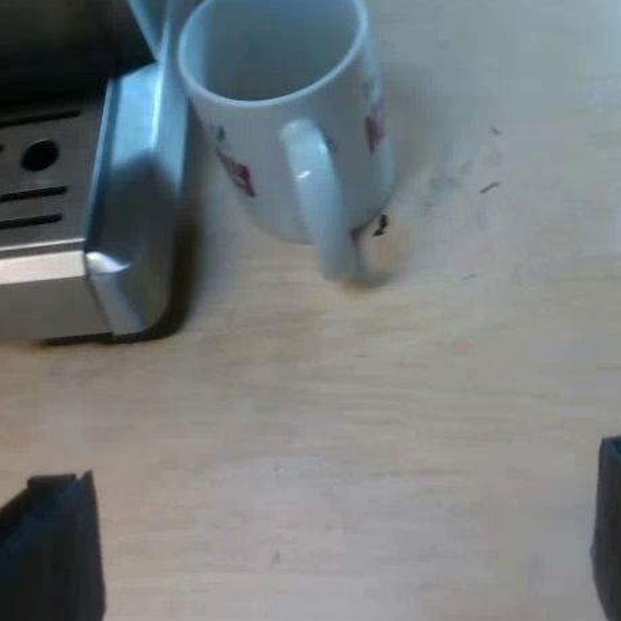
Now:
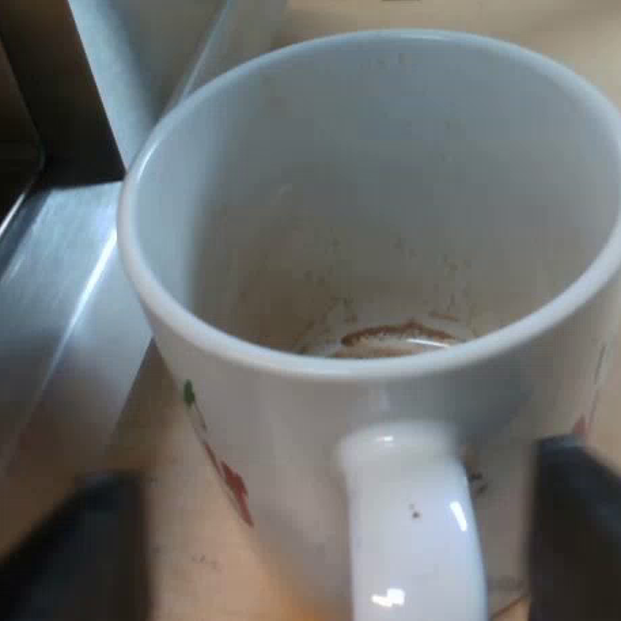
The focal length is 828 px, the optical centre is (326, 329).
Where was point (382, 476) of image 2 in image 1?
[294, 137]
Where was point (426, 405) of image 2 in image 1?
[304, 111]
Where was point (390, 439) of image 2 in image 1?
[295, 125]
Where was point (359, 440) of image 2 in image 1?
[285, 129]
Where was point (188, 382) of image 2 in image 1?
[220, 126]
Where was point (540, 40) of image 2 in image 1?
out of view
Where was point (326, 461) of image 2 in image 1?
[276, 144]
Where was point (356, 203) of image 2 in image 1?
[269, 50]
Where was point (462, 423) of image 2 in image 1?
[319, 117]
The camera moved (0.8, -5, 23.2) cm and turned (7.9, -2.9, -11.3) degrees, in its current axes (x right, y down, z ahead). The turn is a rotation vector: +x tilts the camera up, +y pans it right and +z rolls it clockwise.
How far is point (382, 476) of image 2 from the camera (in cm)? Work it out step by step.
Same point in image 1: (294, 137)
Lens distortion: small
Without the rotation = (294, 137) rotated by (-7.9, 2.9, 11.3) degrees = (362, 255)
Parallax in y = 255 − 476 = -221 px
Pixels from centre = 255 − 329 = -74 px
Depth = (focal length × move down − pixels from centre × move ahead) ÷ parallax = (828 × (-5) − (-74) × 23.2) ÷ (-221) = (-4140 − (-1716.8)) ÷ (-221) = -2423.2 ÷ (-221) = 11.0 cm
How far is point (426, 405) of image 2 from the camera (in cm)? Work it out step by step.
Same point in image 1: (304, 111)
Lens distortion: small
Without the rotation = (304, 111) rotated by (-7.9, 2.9, 11.3) degrees = (377, 233)
Parallax in y = 233 − 405 = -172 px
Pixels from centre = 233 − 329 = -96 px
Depth = (focal length × move down − pixels from centre × move ahead) ÷ parallax = (828 × (-5) − (-96) × 23.2) ÷ (-172) = (-4140 − (-2227.2)) ÷ (-172) = -1912.8 ÷ (-172) = 11.1 cm
